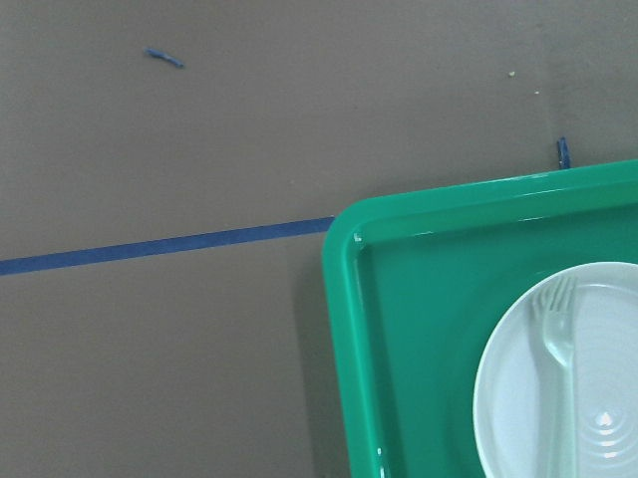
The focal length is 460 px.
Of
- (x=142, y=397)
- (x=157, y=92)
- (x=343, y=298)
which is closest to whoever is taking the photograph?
(x=343, y=298)

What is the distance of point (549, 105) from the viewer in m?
0.343

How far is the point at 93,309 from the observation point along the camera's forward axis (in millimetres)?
310

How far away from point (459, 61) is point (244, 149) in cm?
17.2

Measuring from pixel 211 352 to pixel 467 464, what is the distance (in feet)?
0.600

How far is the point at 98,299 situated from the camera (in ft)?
1.020

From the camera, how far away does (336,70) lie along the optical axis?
0.340 metres

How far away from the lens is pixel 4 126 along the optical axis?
0.325m

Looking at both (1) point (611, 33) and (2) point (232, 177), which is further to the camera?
(1) point (611, 33)

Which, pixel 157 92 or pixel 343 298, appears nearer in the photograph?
pixel 343 298

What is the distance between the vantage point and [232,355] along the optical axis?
1.014 feet

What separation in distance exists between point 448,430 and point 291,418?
10.3cm

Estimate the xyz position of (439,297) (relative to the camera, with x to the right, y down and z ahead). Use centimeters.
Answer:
(8.2, 3.8, 31.6)

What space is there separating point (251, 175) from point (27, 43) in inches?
7.53

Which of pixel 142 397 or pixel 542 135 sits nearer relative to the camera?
pixel 142 397

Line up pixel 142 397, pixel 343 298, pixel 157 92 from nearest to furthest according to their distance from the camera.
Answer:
1. pixel 343 298
2. pixel 142 397
3. pixel 157 92

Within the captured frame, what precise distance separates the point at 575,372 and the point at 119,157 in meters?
0.343

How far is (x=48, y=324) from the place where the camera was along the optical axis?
0.307 metres

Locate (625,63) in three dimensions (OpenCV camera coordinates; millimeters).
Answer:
(233, -136, 350)

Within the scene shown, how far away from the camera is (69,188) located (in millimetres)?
321

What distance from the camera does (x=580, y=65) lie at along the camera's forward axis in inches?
13.71

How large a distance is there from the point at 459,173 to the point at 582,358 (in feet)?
0.489

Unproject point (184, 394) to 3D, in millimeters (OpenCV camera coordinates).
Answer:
(-88, 101, 304)
